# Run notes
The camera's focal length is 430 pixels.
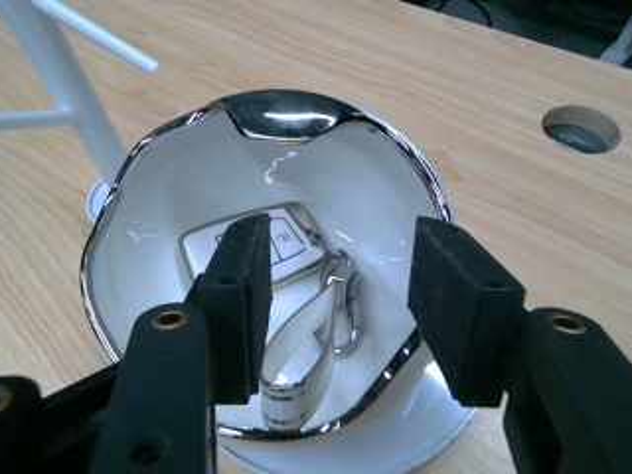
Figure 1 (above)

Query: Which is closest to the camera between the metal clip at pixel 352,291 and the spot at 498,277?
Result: the spot at 498,277
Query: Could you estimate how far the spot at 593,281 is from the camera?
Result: 9.1 inches
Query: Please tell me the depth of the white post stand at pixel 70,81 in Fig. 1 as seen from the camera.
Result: 7.7 inches
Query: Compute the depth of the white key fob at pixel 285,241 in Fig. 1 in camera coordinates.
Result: 8.1 inches
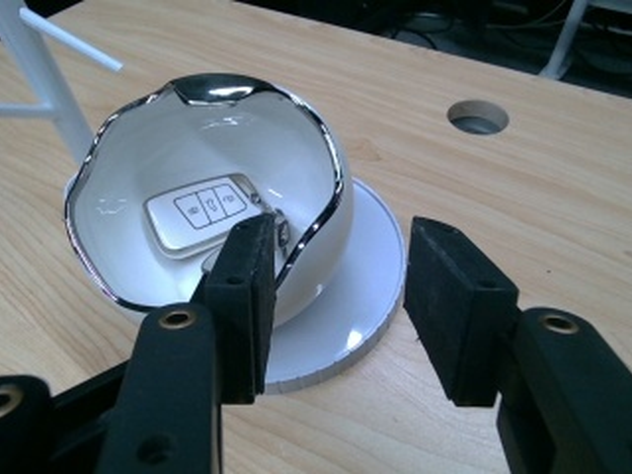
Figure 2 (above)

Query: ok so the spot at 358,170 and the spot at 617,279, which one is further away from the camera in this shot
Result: the spot at 358,170
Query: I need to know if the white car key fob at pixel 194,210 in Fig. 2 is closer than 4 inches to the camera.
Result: no
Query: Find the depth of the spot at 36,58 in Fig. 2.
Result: 9.2 inches
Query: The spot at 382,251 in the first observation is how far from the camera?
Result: 7.3 inches
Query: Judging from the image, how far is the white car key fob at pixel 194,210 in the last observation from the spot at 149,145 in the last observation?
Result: 1.7 inches
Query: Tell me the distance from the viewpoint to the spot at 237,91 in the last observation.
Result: 7.7 inches
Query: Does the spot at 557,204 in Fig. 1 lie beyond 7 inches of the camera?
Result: yes
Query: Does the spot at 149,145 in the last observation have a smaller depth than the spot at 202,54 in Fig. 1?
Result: yes
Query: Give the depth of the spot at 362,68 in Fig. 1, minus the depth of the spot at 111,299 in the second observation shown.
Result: 6.6 inches
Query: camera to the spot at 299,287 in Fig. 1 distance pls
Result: 7.7 inches
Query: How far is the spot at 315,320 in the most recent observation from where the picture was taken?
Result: 9.3 inches
